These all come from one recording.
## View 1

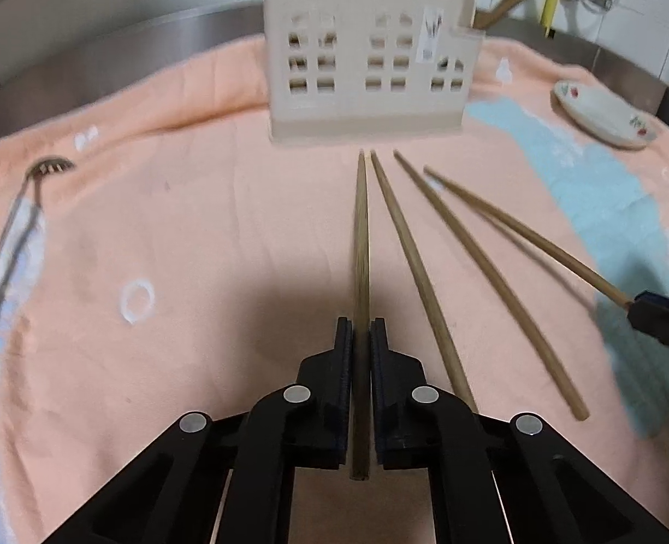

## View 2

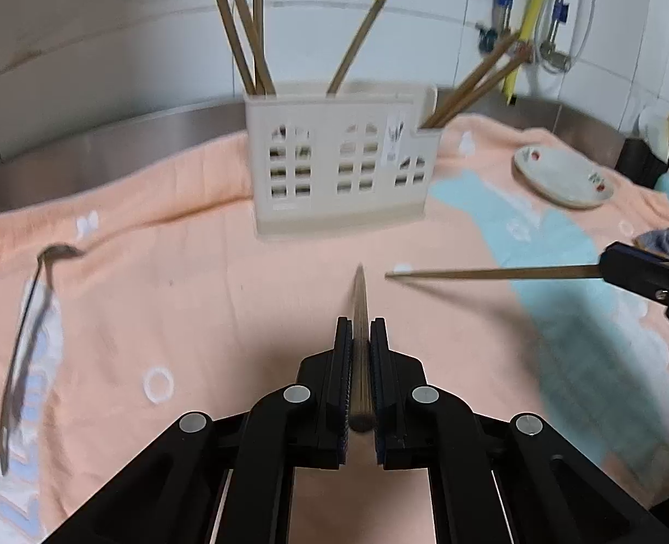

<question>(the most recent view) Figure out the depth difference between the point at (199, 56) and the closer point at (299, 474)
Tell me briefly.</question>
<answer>Roughly 11.8 cm.</answer>
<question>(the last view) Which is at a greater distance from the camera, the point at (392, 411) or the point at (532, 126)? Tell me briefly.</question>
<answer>Farther: the point at (532, 126)</answer>
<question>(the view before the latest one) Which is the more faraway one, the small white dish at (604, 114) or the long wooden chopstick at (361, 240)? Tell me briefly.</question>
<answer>The more distant is the small white dish.</answer>
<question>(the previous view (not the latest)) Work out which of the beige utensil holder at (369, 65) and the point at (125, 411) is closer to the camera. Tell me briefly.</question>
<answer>The point at (125, 411), I think.</answer>
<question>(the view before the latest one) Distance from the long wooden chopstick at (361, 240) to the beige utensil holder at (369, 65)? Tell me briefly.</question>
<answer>About 14.8 cm apart.</answer>
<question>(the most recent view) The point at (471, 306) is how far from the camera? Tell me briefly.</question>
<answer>The depth is 27.6 cm.</answer>
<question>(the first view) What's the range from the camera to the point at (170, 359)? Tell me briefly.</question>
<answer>About 15.2 cm.</answer>
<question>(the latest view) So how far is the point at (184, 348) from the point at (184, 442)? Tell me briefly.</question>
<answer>18.8 cm or so.</answer>
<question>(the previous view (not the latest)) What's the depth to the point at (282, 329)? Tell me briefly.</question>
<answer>I'd say 16.6 cm.</answer>
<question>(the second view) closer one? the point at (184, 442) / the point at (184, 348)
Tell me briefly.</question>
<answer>The point at (184, 442) is closer to the camera.</answer>
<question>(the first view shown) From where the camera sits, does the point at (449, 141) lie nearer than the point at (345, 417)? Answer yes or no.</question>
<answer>no</answer>
